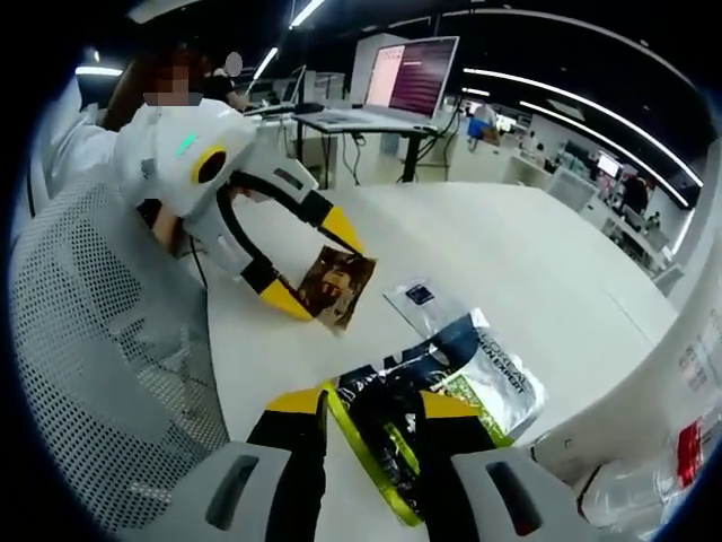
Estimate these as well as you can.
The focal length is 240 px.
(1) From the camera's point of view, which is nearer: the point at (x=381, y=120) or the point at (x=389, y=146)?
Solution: the point at (x=381, y=120)
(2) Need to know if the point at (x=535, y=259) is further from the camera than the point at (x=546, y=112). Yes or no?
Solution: no
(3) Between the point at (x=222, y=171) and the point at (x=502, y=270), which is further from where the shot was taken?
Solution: the point at (x=502, y=270)
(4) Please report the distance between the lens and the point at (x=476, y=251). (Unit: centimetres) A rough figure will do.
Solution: 32 cm
